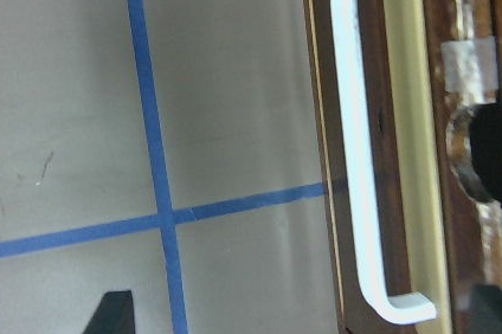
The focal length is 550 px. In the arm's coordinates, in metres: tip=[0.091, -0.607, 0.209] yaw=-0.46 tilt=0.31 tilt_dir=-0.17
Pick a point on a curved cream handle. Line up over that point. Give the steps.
Curved cream handle: pixel (406, 308)
Where the gripper would land: (179, 179)
Gap right in the image ≈ 0.076 m
Gap up in the image ≈ -0.038 m
Image right, in the arm's axes = (cos(yaw), sin(yaw)) = (cos(-0.46), sin(-0.46)) = (0.896, -0.444)
Image up, in the arm's axes = (-sin(yaw), cos(yaw)) = (0.444, 0.896)
Move = gap right * image right + gap up * image up = 0.076 * (0.896, -0.444) + (-0.038) * (0.444, 0.896) = (0.051, -0.068) m
Goal = tip + move = (0.091, -0.607) + (0.051, -0.068) = (0.142, -0.675) m
Length of the move = sqrt(0.051^2 + (-0.068)^2) = 0.085 m
Lined up before the move (within 0.02 m)? 0.085 >= 0.02, so no
